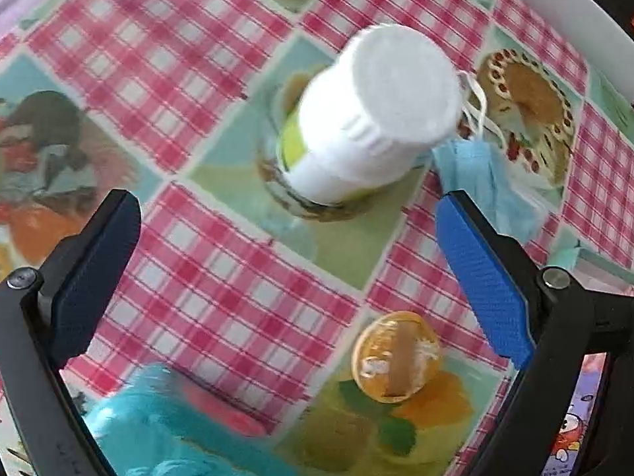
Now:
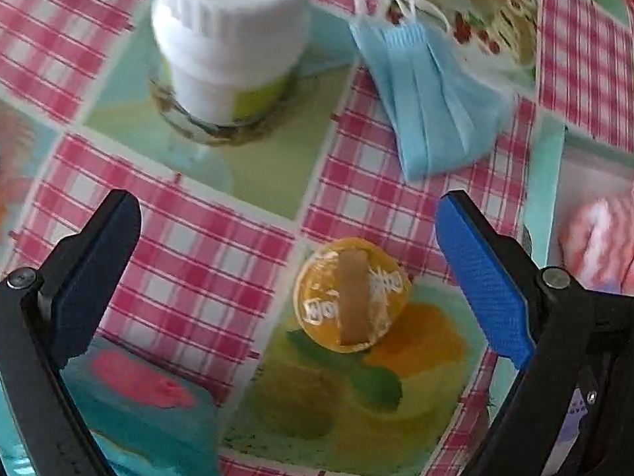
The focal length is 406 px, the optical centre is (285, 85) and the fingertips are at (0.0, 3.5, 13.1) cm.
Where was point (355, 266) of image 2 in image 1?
[407, 334]
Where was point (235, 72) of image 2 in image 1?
[362, 175]
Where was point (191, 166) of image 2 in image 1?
[284, 233]
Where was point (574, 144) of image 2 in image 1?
[584, 256]
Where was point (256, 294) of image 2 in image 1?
[320, 347]
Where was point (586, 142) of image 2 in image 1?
[593, 255]
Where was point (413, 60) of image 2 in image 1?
[477, 174]
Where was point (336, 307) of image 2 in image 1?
[387, 365]
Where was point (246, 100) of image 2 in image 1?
[354, 191]
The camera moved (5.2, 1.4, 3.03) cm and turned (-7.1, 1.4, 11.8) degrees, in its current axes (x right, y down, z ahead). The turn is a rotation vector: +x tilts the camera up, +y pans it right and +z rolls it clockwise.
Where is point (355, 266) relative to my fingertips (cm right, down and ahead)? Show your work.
Same point in image 1: (407, 334)
Lens distortion: too large to triangulate
Depth by eye ≈ 16.0 cm
Right of the camera ≈ 3.0 cm
Down from the camera ≈ 7.8 cm
Offset = (right, down, depth) - fingertips = (3.0, 7.8, 16.0) - (0.0, 3.5, 13.1) = (3.0, 4.3, 2.9) cm
If I closed now, would that point be between the fingertips? no
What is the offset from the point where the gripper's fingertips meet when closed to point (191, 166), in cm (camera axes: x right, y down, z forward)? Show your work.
Same point in image 1: (284, 233)
Lens distortion: small
Without the rotation = (284, 233) rotated by (7.1, -1.4, -11.8) degrees = (298, 177)
Shift in x = 298 - 191 = 107 px
Pixels from centre = 298 - 285 = 13 px
Depth = (focal length * move right - pixels from centre * move ahead) / shift = (406 * 5.2 - 13 * 3.03) / 107 = (2111.2 - 39.39) / 107 = 2071.81 / 107 = 19.4 cm
Right of the camera ≈ -4.6 cm
Down from the camera ≈ 4.0 cm
Offset = (right, down, depth) - fingertips = (-4.6, 4.0, 19.4) - (0.0, 3.5, 13.1) = (-4.6, 0.5, 6.3) cm
If I closed now, would that point be between the fingertips? no
